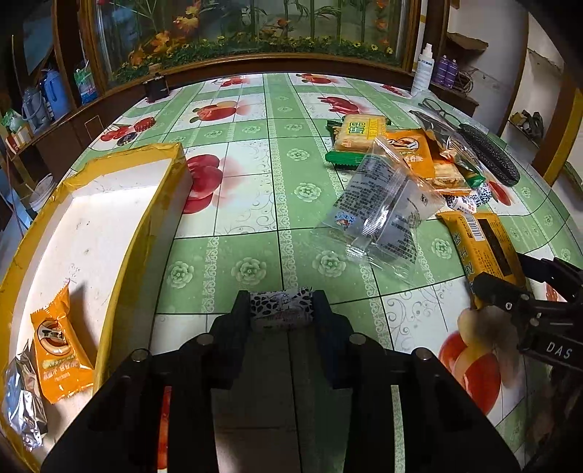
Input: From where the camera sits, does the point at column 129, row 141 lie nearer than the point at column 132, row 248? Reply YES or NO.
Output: NO
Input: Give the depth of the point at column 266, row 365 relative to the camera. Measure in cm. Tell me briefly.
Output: I'd say 10.7 cm.
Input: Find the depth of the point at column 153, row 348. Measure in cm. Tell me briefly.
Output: I'd estimate 10.8 cm.
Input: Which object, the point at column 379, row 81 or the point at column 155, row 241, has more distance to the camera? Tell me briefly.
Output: It would be the point at column 379, row 81.
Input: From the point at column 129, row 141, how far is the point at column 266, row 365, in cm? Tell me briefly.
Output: 35.5 cm or so.
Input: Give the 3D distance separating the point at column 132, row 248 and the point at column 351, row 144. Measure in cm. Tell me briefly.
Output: I'd say 18.6 cm.
